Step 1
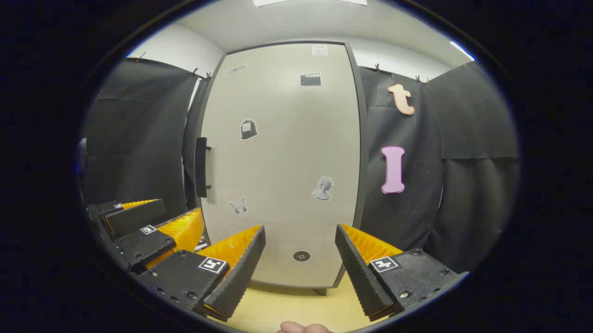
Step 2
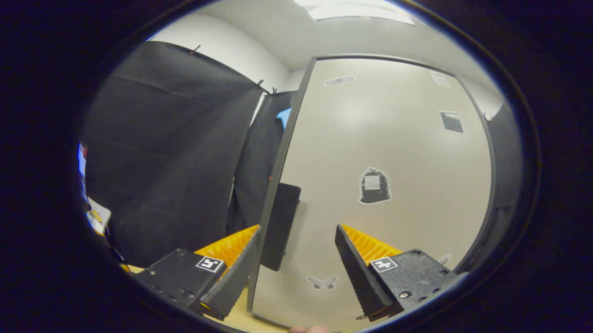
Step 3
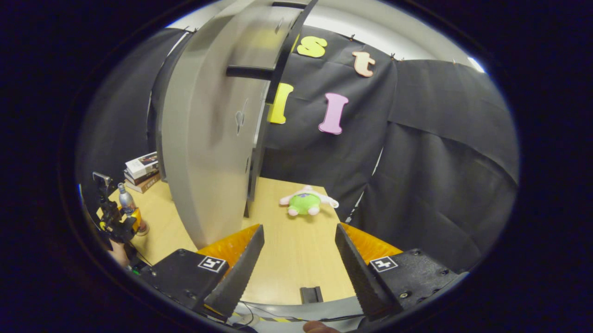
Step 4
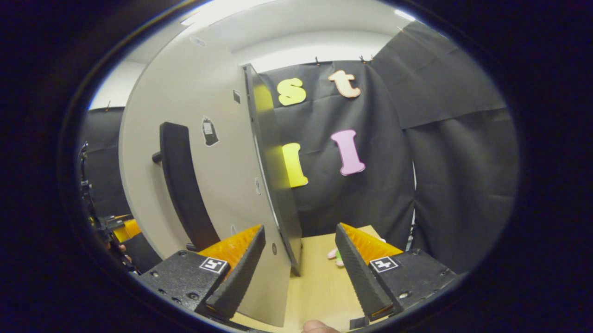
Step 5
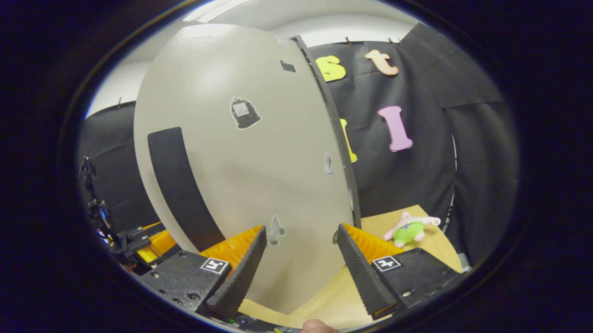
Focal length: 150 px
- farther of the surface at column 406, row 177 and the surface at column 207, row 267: the surface at column 406, row 177
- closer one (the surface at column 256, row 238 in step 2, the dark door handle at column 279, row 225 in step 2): the surface at column 256, row 238 in step 2
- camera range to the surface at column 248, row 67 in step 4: 0.39 m
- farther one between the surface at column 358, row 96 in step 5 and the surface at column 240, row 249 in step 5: the surface at column 358, row 96 in step 5
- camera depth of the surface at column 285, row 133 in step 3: 0.89 m
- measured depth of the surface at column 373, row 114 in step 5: 0.75 m
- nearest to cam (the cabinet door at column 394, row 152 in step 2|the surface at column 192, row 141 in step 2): the cabinet door at column 394, row 152 in step 2
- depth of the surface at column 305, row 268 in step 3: 0.38 m
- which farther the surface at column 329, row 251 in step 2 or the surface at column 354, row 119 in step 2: the surface at column 354, row 119 in step 2
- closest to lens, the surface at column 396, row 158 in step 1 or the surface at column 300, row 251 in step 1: the surface at column 300, row 251 in step 1
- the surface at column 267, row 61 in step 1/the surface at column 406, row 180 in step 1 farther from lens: the surface at column 406, row 180 in step 1
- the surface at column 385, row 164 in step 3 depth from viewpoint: 0.94 m
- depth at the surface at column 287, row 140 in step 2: 0.23 m
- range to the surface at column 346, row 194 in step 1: 0.27 m
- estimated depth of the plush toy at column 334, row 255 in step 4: 0.57 m
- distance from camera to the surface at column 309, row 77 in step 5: 0.29 m
